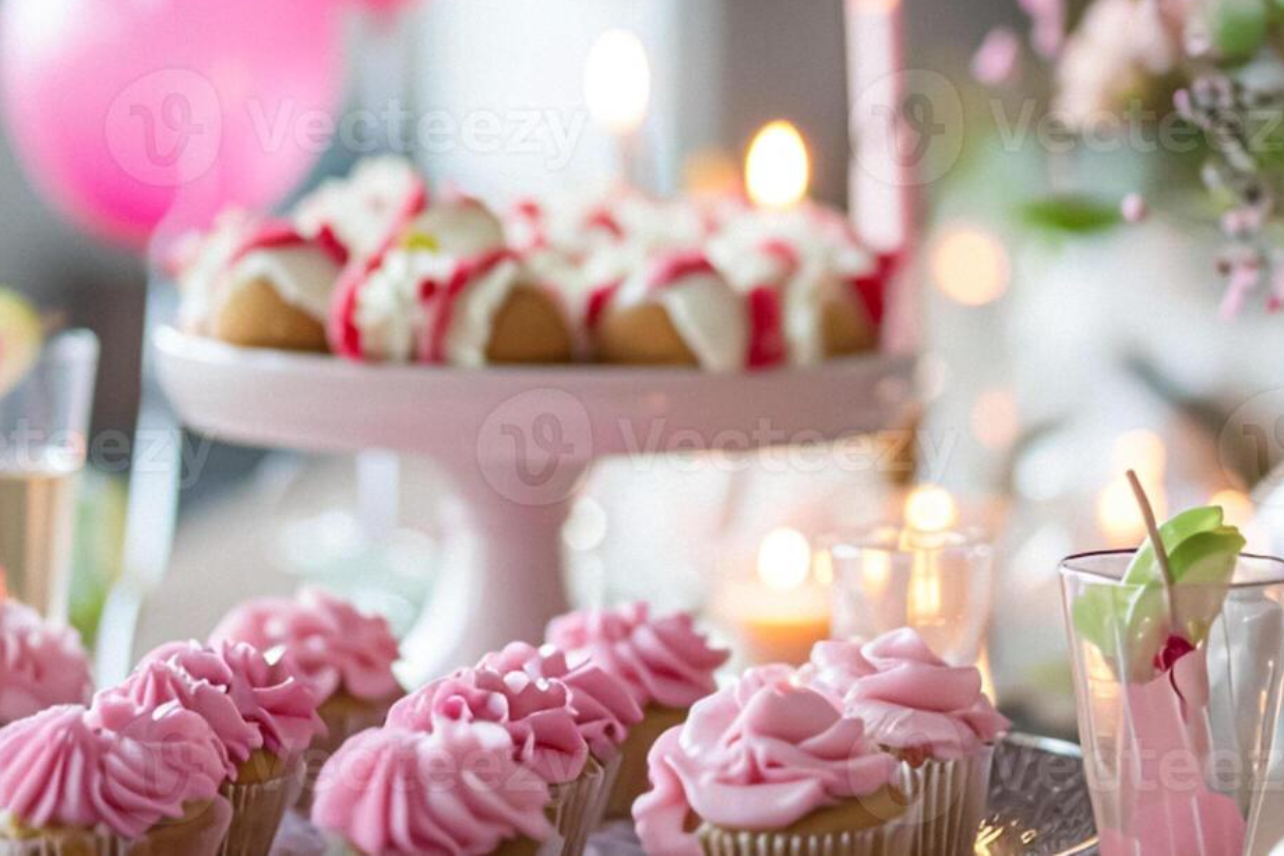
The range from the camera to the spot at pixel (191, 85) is 1.68 metres.
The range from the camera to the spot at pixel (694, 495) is 1.75 metres.
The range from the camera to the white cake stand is 1.33 metres.
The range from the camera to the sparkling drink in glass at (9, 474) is 1.34 metres.
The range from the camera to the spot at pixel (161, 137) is 1.69 metres.
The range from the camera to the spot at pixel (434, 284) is 1.33 metres.
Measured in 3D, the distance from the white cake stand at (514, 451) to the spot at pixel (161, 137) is 0.44 metres.
